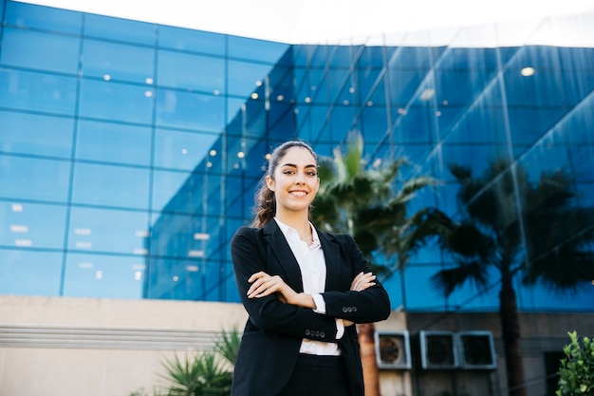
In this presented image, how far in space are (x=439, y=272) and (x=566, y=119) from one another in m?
5.17

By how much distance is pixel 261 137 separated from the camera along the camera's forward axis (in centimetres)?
2472

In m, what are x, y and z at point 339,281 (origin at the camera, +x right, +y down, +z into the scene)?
(0.16, 0.31, 2.53)

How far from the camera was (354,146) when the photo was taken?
44.7 feet

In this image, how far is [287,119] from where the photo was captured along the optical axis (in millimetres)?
25188

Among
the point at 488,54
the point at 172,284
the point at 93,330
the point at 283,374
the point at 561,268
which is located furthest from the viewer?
the point at 172,284

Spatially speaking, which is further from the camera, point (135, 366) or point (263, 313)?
point (135, 366)

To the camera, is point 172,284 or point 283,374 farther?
point 172,284

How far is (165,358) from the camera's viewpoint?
14711mm

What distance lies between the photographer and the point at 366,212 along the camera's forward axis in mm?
13430

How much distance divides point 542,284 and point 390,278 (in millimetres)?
6821

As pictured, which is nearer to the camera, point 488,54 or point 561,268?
point 561,268

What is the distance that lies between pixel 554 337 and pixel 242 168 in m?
15.6

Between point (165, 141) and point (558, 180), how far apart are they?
52.8ft

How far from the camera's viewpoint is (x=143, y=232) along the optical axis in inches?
878

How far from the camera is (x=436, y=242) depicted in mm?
14211

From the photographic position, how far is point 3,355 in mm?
15188

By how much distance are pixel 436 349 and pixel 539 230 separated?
519 centimetres

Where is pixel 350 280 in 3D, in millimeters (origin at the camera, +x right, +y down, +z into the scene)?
(202, 311, 2572)

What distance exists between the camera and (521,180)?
1104 centimetres

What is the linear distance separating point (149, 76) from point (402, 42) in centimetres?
1046

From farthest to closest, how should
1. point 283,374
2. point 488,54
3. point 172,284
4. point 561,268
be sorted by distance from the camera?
point 172,284 → point 488,54 → point 561,268 → point 283,374

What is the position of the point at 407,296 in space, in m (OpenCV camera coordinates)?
(2.61, 2.33, 16.14)
